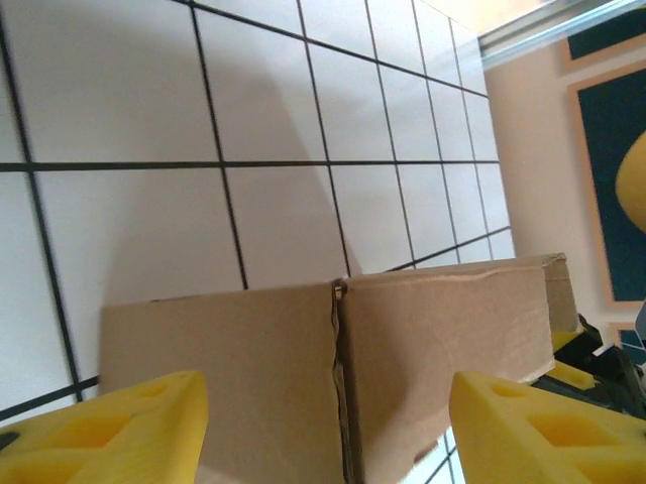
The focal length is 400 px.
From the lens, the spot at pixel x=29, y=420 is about 7 centimetres away.
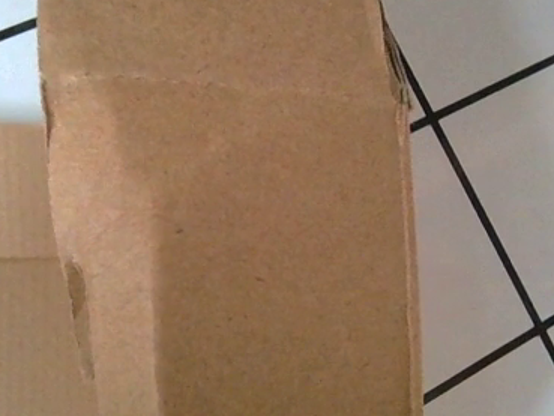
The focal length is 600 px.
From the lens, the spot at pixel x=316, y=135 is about 7 centimetres away.
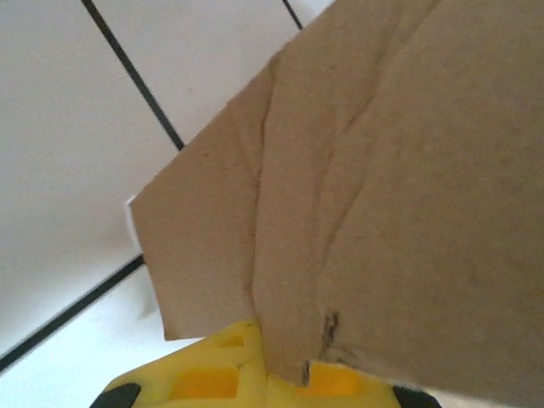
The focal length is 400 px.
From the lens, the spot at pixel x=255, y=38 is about 19 centimetres away.
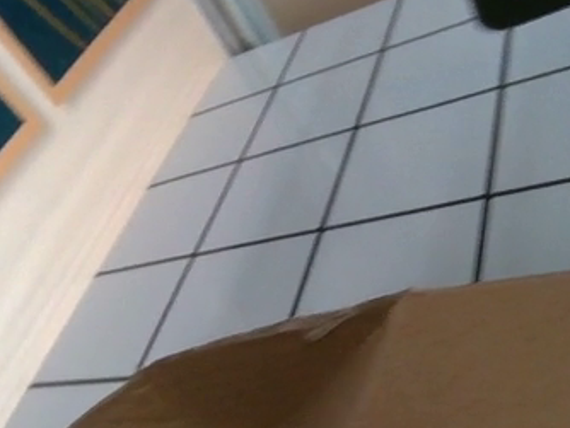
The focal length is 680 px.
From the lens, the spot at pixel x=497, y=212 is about 34 centimetres away.
